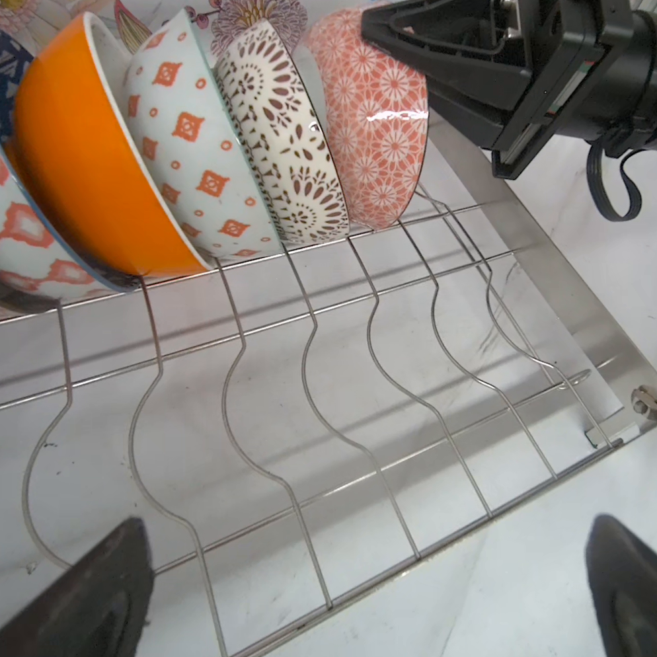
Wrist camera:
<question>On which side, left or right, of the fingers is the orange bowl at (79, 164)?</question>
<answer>left</answer>
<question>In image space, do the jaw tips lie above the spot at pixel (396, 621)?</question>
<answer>yes</answer>
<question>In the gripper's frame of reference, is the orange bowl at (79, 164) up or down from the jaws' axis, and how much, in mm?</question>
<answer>up by 53</answer>
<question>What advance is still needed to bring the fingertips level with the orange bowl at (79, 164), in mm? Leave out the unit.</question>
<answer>104</answer>
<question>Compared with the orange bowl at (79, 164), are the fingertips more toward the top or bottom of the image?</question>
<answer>bottom</answer>
